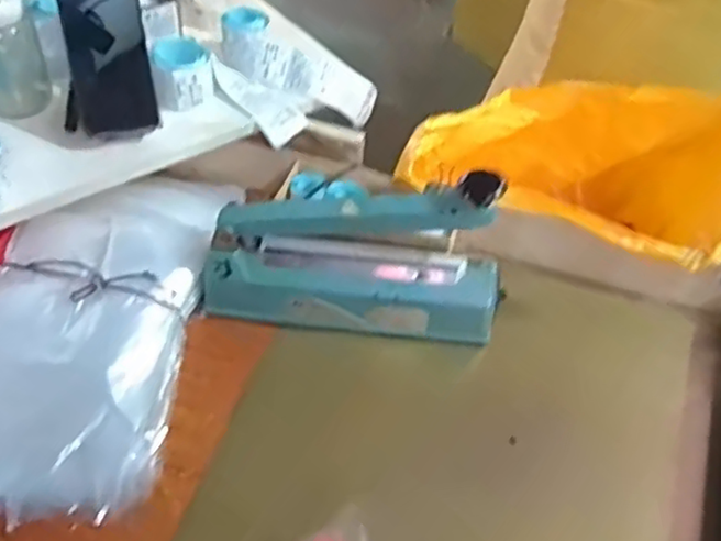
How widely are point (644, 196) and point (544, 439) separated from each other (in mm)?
579

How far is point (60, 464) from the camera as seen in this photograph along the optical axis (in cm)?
62.4

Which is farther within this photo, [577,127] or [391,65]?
[391,65]

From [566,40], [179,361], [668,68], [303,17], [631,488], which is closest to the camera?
[631,488]

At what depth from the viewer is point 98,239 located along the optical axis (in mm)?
755

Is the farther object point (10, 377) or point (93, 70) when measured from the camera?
point (93, 70)

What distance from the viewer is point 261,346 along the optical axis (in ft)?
2.448

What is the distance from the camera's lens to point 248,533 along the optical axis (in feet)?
2.024

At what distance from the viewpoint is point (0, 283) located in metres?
0.708

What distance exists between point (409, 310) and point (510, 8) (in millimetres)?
1373

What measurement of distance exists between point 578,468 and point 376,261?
27.6 centimetres

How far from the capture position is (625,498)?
0.634m

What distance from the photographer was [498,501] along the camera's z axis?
0.672m

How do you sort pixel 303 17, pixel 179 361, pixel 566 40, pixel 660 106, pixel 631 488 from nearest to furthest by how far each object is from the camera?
pixel 631 488 < pixel 179 361 < pixel 660 106 < pixel 566 40 < pixel 303 17

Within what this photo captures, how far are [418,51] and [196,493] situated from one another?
82.43 inches

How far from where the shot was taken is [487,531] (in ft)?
2.182

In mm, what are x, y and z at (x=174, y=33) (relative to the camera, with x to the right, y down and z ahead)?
(-212, -270, 814)

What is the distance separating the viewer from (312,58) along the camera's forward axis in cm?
84.8

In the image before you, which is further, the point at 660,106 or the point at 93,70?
the point at 660,106

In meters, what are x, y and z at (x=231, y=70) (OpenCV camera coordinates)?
(-0.154, -0.238, 0.852)

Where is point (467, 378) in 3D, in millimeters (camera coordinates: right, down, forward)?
(109, 110, 727)

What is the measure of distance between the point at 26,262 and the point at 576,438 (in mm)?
580

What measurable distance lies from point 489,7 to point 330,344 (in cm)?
144.5
